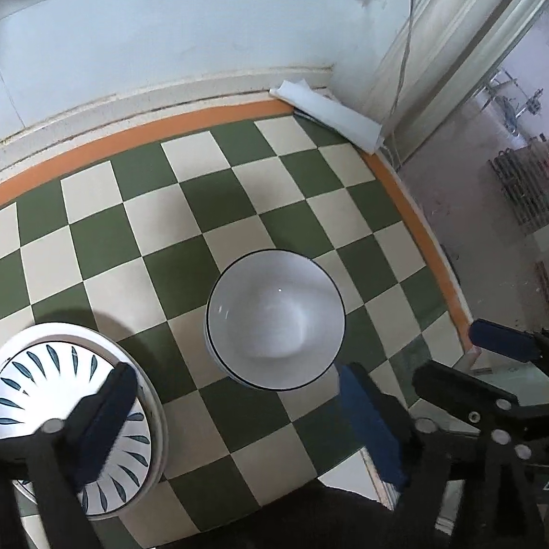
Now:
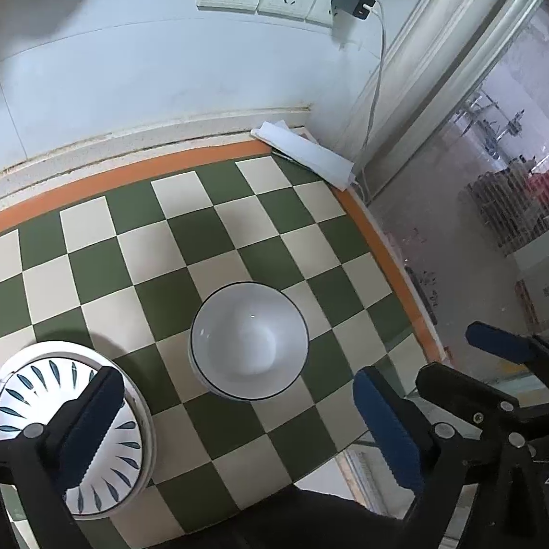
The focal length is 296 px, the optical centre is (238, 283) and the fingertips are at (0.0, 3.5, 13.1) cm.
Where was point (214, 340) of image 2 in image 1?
[234, 317]
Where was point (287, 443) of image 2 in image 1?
[314, 433]
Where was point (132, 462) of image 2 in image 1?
[140, 457]
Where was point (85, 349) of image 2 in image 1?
[87, 330]
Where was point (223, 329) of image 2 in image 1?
[244, 305]
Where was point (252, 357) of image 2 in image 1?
[277, 337]
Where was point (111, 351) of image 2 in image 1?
[117, 332]
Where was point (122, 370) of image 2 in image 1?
[129, 355]
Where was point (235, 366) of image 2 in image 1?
[257, 348]
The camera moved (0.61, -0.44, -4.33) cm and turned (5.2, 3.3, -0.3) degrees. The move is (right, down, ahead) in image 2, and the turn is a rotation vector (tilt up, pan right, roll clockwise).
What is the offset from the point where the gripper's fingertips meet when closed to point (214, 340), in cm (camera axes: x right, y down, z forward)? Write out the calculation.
Same point in image 1: (234, 317)
Lens distortion: small
Corrected for the turn = (234, 317) rotated by (-5.2, -3.3, 0.3) degrees = (216, 345)
Disparity in y = 345 − 340 = 5 px, too small to triangulate
Estimated depth ≈ 30.3 cm
Right of the camera = (x − centre x) × depth / focal length = (214 − 238) × 30.3 / 296 = -2.5 cm
Down from the camera = (y − centre y) × depth / focal length = (340 − 283) × 30.3 / 296 = 5.8 cm
Offset = (right, down, depth) − fingertips = (-2.5, 5.8, 30.3) − (0.0, 3.5, 13.1) = (-2.5, 2.3, 17.2) cm
If I closed now, would that point be between the fingertips? no
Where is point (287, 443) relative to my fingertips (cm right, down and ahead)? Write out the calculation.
Same point in image 1: (314, 433)
Lens distortion: too large to triangulate
Estimated depth ≈ 31.4 cm
Right of the camera ≈ 5.9 cm
Down from the camera ≈ 19.2 cm
Offset = (right, down, depth) − fingertips = (5.9, 19.2, 31.4) − (0.0, 3.5, 13.1) = (5.9, 15.7, 18.3) cm
If I closed now, would that point be between the fingertips? no
